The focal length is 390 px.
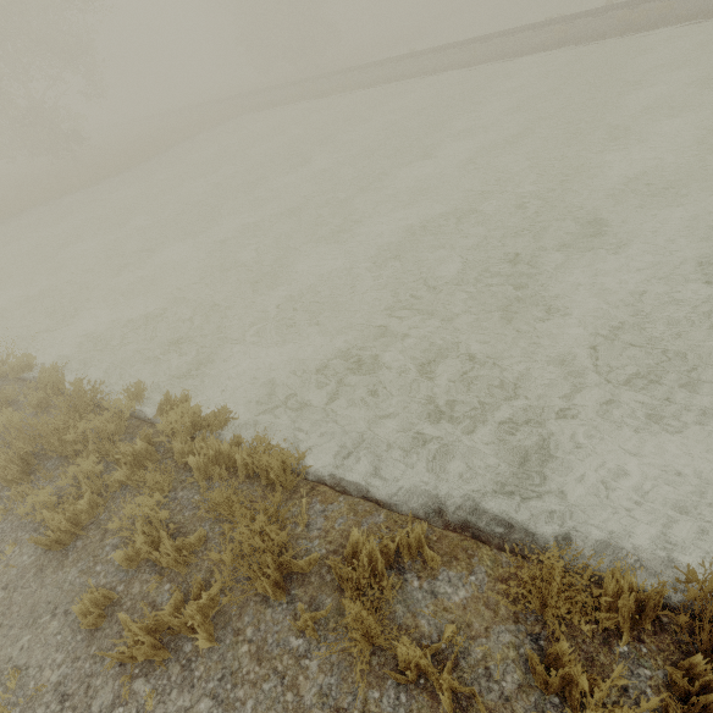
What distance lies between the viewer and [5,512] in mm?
4525

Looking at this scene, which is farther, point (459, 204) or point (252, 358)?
point (459, 204)

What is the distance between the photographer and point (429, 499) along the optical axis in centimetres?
394

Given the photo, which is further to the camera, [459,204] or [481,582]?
[459,204]

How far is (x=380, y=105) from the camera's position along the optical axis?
903 inches

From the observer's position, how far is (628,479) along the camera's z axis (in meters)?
3.86

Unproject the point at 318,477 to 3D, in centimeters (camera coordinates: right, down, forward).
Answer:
(-43, 135, 430)

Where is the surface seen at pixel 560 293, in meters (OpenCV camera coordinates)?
(3.25, -1.00, 6.32)

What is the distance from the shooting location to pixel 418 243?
8672mm

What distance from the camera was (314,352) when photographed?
6544mm

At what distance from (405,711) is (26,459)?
5.33m

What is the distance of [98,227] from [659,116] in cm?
1974

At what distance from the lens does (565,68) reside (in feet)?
63.4

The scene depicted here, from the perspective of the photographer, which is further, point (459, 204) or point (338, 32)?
point (338, 32)

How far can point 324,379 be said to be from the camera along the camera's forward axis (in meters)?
5.96

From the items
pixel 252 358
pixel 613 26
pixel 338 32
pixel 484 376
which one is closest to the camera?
pixel 484 376

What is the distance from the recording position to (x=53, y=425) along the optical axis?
4712 millimetres

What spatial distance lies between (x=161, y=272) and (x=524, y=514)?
10673mm

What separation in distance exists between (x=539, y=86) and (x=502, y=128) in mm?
6386

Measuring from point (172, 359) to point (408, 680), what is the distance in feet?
21.3

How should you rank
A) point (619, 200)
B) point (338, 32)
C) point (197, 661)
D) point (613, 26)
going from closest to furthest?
point (197, 661)
point (619, 200)
point (613, 26)
point (338, 32)

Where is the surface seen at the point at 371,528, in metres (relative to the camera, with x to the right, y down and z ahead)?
(0.14, 1.58, 3.58)

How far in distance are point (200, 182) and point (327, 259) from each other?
12090 mm
